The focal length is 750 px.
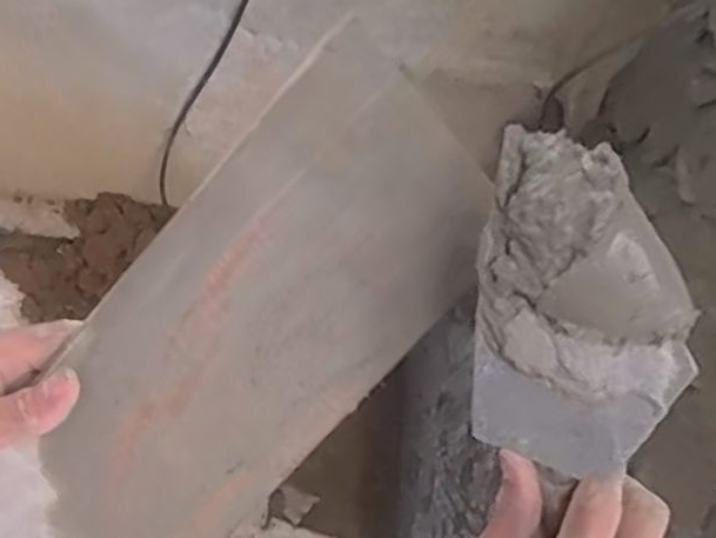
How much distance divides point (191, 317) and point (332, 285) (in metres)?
0.067

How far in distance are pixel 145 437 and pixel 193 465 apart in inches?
1.12

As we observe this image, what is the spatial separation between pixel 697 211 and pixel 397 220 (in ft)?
1.900

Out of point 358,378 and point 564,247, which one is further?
point 358,378

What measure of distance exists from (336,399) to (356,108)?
0.131 meters

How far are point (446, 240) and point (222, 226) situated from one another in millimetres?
105

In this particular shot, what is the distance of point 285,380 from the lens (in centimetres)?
35.0

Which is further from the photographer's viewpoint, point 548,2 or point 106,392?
point 548,2

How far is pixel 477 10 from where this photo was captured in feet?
3.821

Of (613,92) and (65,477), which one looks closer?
(65,477)

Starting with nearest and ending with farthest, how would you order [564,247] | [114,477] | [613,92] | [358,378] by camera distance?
1. [564,247]
2. [114,477]
3. [358,378]
4. [613,92]

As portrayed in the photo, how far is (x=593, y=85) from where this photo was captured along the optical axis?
3.886 ft

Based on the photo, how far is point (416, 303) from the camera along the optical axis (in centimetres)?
37.3

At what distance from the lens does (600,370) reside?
1.066 ft

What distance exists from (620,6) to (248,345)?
0.966 m

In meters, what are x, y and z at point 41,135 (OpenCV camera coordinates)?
(-0.607, -0.254, 1.404)

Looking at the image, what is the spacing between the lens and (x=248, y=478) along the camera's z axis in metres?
0.356

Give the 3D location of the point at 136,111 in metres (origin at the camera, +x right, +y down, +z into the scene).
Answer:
(-0.399, -0.274, 1.346)

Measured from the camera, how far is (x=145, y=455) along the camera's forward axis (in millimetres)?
333

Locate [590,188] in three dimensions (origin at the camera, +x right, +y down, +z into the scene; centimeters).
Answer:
(7.7, -2.4, 29.8)

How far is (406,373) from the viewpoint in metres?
1.444

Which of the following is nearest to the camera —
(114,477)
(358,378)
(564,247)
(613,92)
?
(564,247)

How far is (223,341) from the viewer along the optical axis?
1.107 ft
